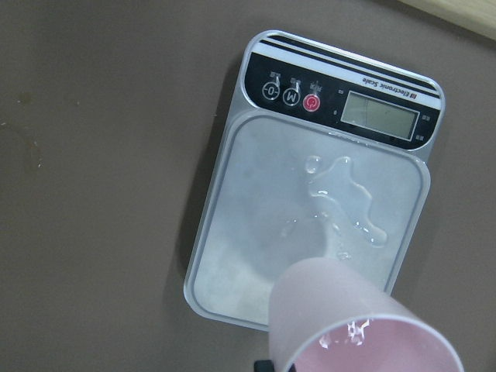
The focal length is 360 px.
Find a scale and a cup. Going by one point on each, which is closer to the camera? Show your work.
Scale: pixel (256, 232), depth ≈ 24.1 cm
Cup: pixel (353, 318), depth ≈ 15.3 cm
Compare the depths: 15.3 < 24.1
Closer to the camera: cup
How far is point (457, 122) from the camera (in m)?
0.279
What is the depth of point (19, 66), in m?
0.245
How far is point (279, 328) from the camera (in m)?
0.171
